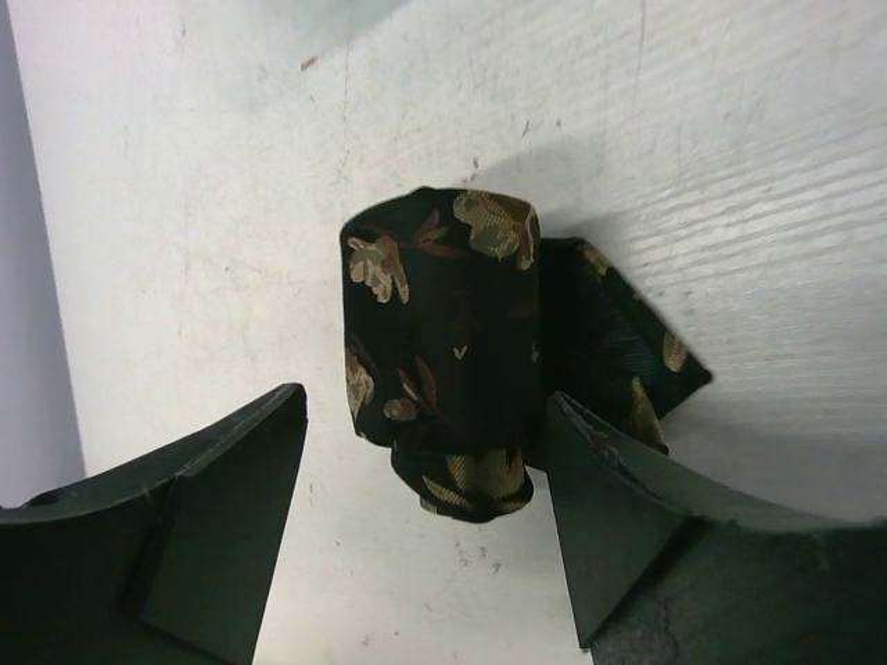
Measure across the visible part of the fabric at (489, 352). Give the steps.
Physical span ≈ 8.8 cm
Opposite edges: (386, 446), (600, 253)
Apparent span = √((600 - 386)² + (446 - 253)²) = 288 px
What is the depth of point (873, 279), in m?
0.131
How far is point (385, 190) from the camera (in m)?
0.230
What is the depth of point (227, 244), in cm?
31.2
